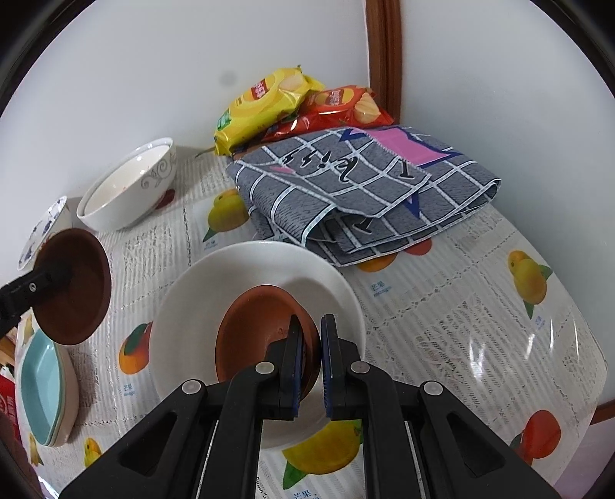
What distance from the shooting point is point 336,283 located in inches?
5.08

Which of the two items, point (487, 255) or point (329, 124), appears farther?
point (329, 124)

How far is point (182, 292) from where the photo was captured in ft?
0.438

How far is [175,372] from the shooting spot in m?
0.110

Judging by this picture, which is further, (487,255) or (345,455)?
(487,255)

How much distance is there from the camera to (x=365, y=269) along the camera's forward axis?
0.644ft

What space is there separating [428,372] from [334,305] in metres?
0.089

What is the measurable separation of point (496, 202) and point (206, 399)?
0.482 meters

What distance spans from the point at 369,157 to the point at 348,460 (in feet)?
0.937

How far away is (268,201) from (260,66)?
0.353 meters

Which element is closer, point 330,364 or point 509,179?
point 330,364

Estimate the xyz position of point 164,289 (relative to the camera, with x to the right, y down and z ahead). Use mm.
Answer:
(-149, 28, 203)

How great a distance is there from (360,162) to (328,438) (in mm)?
261

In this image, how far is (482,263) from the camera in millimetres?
188

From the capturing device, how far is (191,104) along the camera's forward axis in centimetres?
31.9

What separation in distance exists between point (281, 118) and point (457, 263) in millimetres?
295

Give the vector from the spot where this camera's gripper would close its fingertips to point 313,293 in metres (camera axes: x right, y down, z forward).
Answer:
(-0.001, -0.017, 0.015)

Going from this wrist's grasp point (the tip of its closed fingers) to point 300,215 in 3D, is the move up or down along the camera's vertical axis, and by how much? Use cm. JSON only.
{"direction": "up", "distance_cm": 6.6}

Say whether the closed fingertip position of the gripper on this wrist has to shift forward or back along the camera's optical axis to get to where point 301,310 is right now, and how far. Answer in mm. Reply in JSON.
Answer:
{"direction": "back", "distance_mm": 21}

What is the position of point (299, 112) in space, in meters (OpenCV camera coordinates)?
(-0.020, -0.228, 0.309)

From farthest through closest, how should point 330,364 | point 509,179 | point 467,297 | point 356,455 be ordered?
point 509,179 > point 467,297 > point 356,455 > point 330,364

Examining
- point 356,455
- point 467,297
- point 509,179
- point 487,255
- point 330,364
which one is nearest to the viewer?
point 330,364

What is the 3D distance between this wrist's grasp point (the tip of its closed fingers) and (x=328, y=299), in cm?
1.8

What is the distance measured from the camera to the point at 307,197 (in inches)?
6.25

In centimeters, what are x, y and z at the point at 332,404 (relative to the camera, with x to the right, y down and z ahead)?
(0.6, 4.4, 6.2)

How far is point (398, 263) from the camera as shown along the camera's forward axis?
0.647 ft

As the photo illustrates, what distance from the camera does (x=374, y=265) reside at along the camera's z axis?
0.198 m
